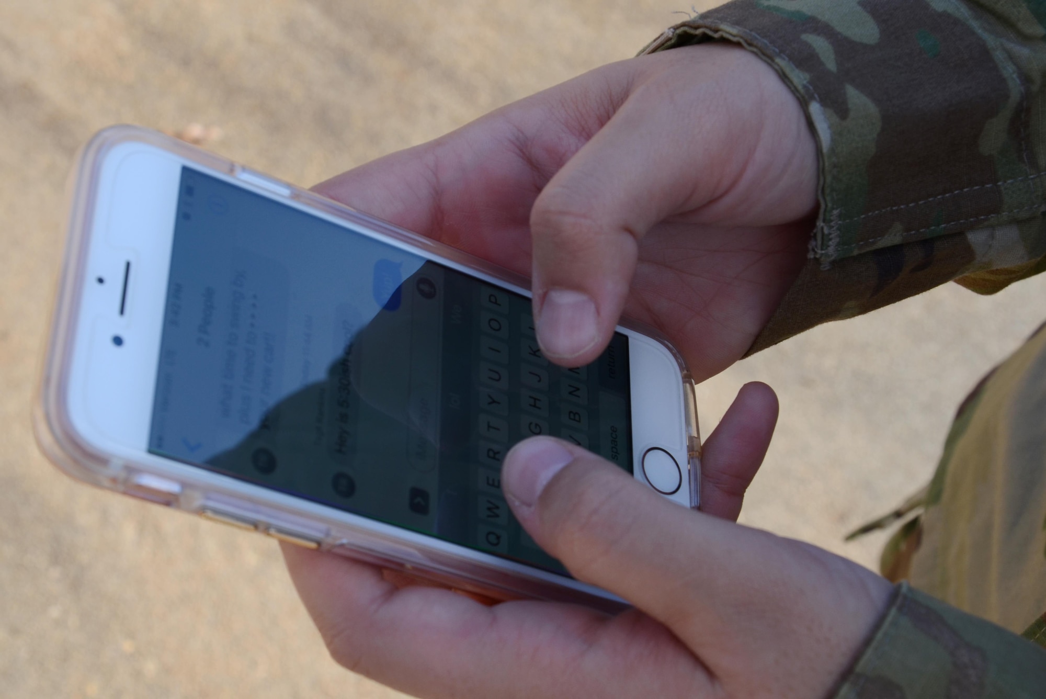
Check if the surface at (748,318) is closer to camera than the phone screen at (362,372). nope
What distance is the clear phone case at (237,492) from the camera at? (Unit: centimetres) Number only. 23.4
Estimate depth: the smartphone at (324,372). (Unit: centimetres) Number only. 25.6
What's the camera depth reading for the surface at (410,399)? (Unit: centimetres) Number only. 26.6
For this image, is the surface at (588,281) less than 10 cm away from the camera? nope
